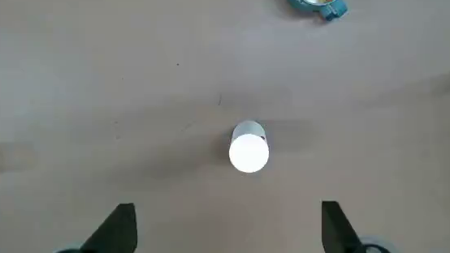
The lid at (248,147) sideways from the fingers: how far, in metres? Format: JSON Positive means right.
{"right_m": 0.006}
How far in the gripper's pointing direction does the lid at (248,147) lie beyond the fingertips, in metres? Format: JSON
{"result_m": 0.279}
